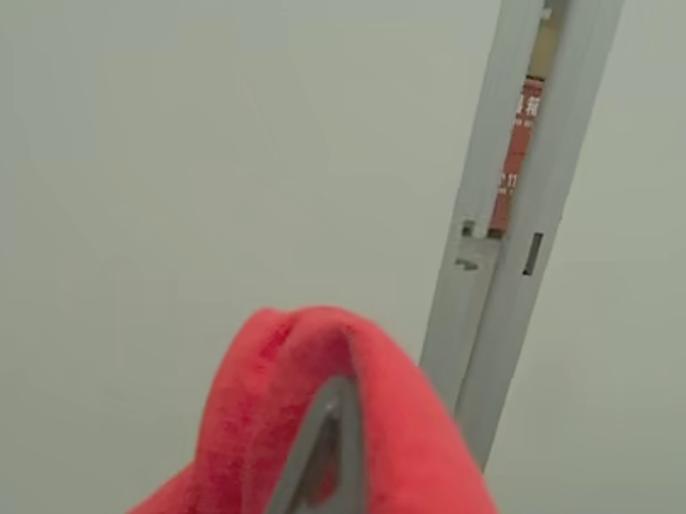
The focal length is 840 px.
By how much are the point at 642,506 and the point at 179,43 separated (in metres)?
0.565

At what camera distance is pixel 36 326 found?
0.602 meters

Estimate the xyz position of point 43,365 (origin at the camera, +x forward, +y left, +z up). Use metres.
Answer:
(0.612, 0.222, -0.081)

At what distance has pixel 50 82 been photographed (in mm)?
552

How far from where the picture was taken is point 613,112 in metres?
0.630

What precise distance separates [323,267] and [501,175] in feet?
0.500

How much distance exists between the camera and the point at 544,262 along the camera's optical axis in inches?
25.92

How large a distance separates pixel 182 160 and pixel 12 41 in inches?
5.09

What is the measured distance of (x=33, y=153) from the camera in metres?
0.566

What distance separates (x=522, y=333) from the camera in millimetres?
675

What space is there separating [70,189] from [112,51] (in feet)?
0.319

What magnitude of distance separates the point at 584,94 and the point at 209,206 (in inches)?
11.25

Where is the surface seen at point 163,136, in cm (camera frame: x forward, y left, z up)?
(57.8, 12.2, 8.1)

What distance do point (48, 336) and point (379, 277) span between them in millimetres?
250

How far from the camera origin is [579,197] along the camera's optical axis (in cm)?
64.7

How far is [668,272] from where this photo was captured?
679mm

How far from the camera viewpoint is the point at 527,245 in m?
0.655

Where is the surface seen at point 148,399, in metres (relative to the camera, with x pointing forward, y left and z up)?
(0.635, 0.150, -0.110)
